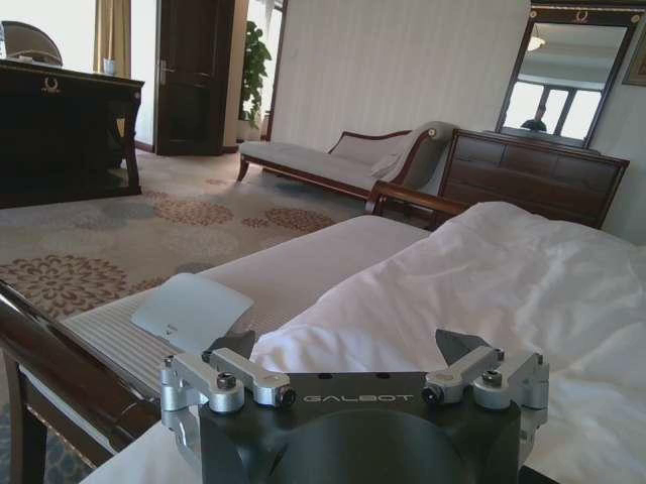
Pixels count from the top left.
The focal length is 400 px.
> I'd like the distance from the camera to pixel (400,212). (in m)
3.75m.
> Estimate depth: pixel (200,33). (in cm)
419cm.
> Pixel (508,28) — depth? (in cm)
312cm.
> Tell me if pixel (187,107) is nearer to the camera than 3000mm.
No.
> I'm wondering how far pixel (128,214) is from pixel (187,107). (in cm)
231cm.
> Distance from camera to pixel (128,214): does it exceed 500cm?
No.
